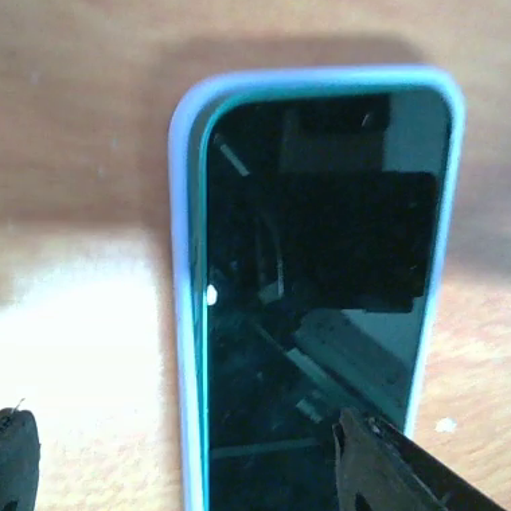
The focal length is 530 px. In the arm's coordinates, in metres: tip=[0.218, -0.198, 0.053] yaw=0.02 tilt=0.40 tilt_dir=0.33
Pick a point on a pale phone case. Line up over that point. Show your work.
Pale phone case: pixel (187, 339)
Spot straight below the gripper: (122, 329)
Offset right in the image ≈ 0.014 m
Offset up in the image ≈ 0.000 m
Image right, in the arm's axes = (cos(yaw), sin(yaw)) = (cos(0.02), sin(0.02)) = (1.000, 0.020)
Image up, in the arm's axes = (-sin(yaw), cos(yaw)) = (-0.020, 1.000)
Move = offset right * image right + offset up * image up = 0.014 * (1.000, 0.020) + 0.000 * (-0.020, 1.000) = (0.014, 0.000) m
New position = tip + move = (0.218, -0.198) + (0.014, 0.000) = (0.232, -0.198) m
Length of the move = sqrt(0.014^2 + 0.000^2) = 0.014 m
Lined up before moving (within 0.02 m)? 0.014 < 0.02, so yes
